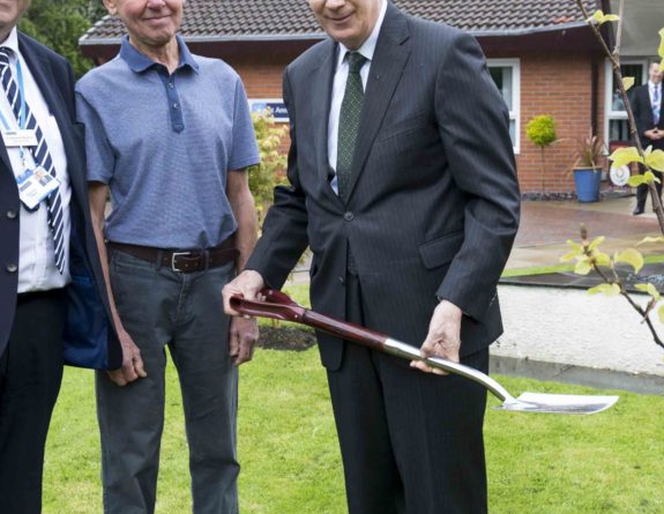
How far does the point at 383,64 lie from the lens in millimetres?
2790

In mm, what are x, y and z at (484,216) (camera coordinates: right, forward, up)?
(399, 2692, 106)

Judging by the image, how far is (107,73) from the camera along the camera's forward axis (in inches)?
126

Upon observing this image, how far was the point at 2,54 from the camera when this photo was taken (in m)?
2.95

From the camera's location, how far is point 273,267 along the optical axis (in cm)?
311

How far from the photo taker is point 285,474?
15.8 feet

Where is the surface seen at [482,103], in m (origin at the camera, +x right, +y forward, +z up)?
(0.39, 2.70, 0.40)

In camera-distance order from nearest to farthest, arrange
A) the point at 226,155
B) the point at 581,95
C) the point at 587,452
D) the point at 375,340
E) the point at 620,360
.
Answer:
the point at 375,340 → the point at 226,155 → the point at 587,452 → the point at 620,360 → the point at 581,95

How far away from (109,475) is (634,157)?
2048mm

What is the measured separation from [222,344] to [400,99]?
1.03m

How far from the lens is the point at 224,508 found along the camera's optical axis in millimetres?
3377

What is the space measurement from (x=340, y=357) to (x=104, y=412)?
2.69 ft

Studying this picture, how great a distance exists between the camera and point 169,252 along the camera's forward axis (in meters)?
3.17

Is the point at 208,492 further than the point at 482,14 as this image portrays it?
No

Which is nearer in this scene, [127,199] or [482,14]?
[127,199]

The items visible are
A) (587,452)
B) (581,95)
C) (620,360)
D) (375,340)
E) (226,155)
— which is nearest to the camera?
(375,340)

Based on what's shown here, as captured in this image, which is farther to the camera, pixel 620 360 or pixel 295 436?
pixel 620 360

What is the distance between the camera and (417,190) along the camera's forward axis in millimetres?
2790

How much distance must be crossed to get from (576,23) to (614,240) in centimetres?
606

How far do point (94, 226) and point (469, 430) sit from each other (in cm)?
124

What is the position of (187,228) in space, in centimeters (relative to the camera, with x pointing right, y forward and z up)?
(-44, 317, 9)

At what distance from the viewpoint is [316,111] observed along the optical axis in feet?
9.61

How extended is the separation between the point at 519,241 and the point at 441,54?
31.3 ft
